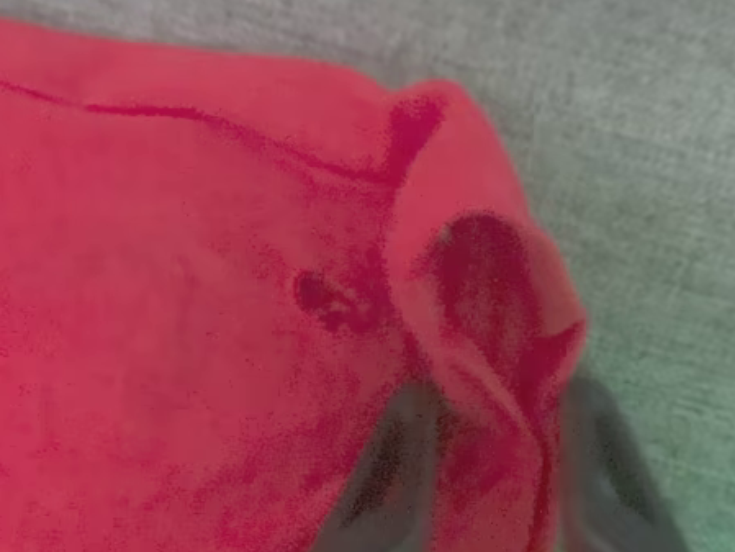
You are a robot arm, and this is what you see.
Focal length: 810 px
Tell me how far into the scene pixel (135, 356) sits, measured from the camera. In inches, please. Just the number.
3.9

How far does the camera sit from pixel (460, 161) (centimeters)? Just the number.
8.7

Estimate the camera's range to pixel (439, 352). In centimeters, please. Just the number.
8.9

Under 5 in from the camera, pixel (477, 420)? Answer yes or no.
yes

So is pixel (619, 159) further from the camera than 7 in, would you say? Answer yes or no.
no

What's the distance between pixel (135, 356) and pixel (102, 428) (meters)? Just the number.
0.009

